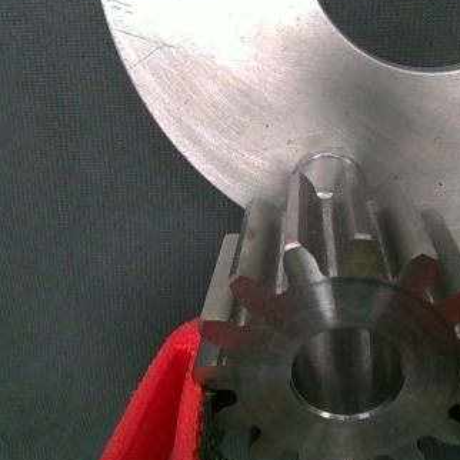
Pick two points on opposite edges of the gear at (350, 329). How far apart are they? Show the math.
True size ≈ 4.7 cm
Edges: (251, 454), (440, 218)
Size in pixels = √((440 − 251)² + (454 − 218)²) = 302 px
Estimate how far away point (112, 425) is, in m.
0.16
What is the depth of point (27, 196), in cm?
13.4
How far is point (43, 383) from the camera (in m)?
0.15
